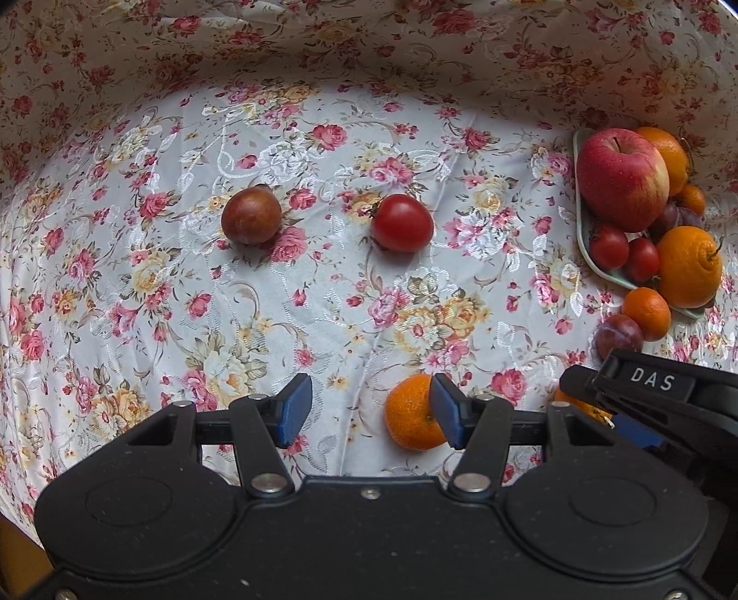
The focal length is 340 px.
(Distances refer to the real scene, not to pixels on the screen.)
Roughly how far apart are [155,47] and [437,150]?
0.26m

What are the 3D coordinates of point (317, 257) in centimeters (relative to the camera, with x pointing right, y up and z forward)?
(-3.2, 2.5, 20.0)

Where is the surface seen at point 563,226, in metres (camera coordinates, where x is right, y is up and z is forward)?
(0.140, 0.054, 0.220)

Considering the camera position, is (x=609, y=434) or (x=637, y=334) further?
(x=637, y=334)

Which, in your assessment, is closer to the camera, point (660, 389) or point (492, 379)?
point (660, 389)

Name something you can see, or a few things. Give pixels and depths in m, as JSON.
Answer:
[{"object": "red tomato", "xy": [401, 222], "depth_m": 0.184}, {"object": "brownish plum", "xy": [250, 213], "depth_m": 0.172}, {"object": "mandarin", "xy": [408, 416], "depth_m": 0.162}]

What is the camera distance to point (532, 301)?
205 millimetres

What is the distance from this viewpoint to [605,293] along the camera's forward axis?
8.38 inches

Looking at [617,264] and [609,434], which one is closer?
[609,434]

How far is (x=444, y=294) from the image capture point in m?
0.20

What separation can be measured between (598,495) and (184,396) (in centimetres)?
20.2

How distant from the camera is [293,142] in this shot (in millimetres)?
216

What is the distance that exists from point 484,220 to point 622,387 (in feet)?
0.47

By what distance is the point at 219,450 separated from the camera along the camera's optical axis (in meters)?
0.17

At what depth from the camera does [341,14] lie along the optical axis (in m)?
0.18

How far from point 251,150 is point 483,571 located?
24.8 cm

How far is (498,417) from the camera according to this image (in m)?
0.09

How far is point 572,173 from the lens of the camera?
23.1cm
